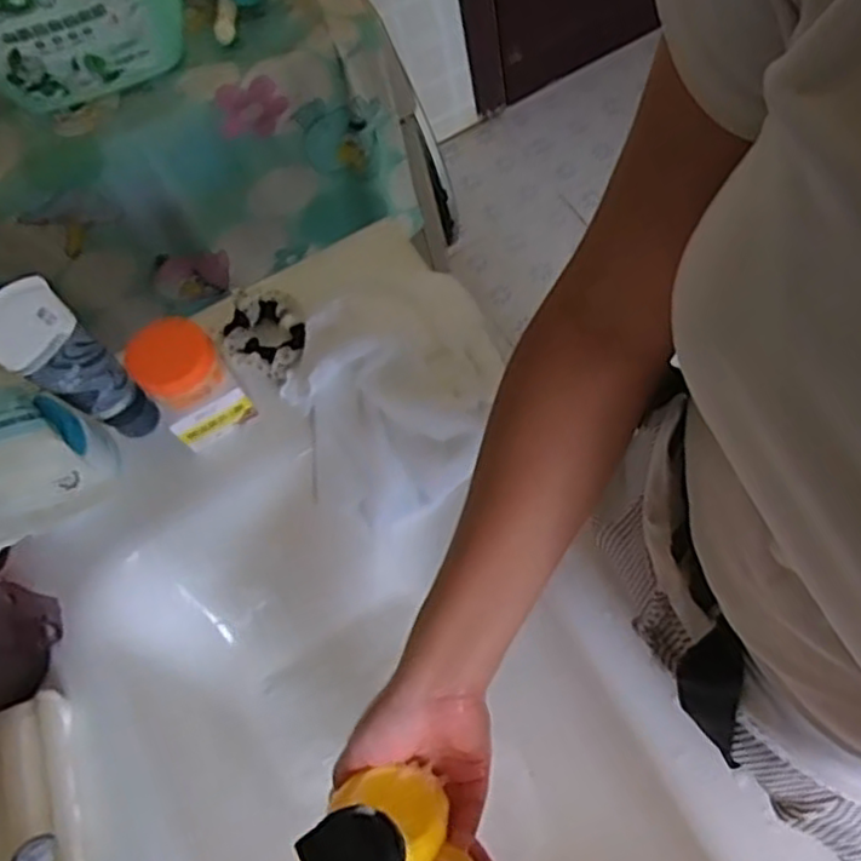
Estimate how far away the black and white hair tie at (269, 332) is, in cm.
63.2
